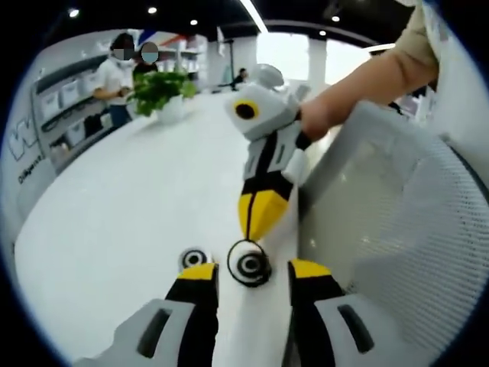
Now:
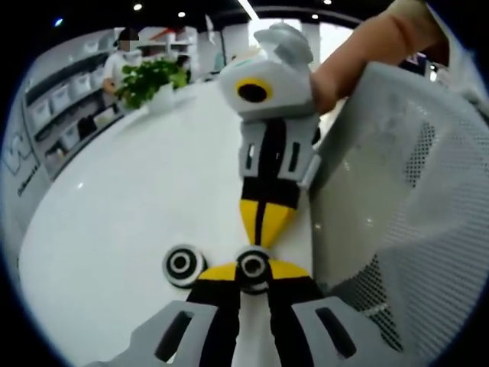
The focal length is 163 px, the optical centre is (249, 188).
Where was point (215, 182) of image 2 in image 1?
[222, 195]
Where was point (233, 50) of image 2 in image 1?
[241, 62]
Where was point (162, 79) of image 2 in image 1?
[173, 90]
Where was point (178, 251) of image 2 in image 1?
[192, 251]
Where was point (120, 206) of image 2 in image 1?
[134, 210]
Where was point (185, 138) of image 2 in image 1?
[194, 151]
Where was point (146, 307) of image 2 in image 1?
[158, 297]
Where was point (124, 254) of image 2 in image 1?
[139, 251]
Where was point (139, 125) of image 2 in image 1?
[148, 132]
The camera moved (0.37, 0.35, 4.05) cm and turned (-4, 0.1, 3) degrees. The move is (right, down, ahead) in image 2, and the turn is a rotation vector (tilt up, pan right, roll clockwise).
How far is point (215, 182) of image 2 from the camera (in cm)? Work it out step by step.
Match in image 1: (222, 195)
Lens distortion: small
Without the rotation = (222, 195) rotated by (4, -0.1, -3) degrees = (222, 185)
Parallax in x = 222 - 215 = 7 px, too small to triangulate
Depth: about 23.3 cm
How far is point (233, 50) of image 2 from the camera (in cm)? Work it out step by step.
Match in image 1: (241, 62)
Lens distortion: too large to triangulate
Depth: about 295.3 cm
